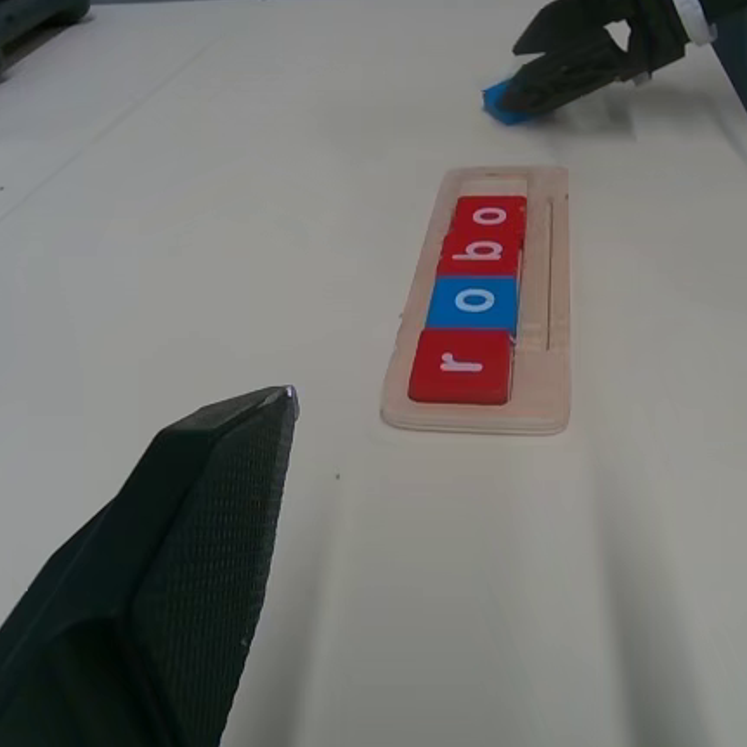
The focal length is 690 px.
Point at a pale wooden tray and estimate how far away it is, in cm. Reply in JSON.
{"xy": [538, 406], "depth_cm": 19.5}
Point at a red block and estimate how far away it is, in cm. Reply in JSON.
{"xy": [461, 366], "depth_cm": 20.1}
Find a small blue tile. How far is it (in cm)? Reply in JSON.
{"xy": [465, 302], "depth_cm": 22.2}
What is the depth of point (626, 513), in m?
0.17
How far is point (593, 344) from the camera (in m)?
0.22
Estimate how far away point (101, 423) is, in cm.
20.7
